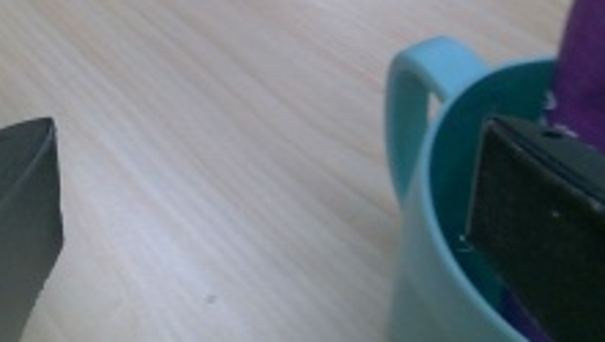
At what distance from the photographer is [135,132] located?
10.64 inches

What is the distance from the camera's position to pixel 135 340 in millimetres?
218

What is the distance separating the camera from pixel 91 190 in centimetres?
25.2

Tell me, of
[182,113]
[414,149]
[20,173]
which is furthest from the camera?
[182,113]

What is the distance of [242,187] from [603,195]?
18.9cm

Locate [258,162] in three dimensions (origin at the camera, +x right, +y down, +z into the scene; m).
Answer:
(-0.020, -0.004, 0.264)

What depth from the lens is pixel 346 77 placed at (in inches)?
11.49

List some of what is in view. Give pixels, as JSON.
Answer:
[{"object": "cup", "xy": [442, 335]}]

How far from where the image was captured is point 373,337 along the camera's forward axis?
0.736 feet

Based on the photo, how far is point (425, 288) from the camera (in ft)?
0.489

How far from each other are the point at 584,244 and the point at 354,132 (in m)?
0.196

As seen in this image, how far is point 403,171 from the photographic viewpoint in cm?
22.2

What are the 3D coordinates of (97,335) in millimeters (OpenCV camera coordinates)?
(-76, 61, 218)

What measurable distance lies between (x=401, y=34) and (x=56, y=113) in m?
0.178

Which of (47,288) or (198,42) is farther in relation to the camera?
(198,42)

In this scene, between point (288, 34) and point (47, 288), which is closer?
point (47, 288)

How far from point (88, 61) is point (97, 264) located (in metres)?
0.116

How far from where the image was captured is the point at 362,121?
27.7cm
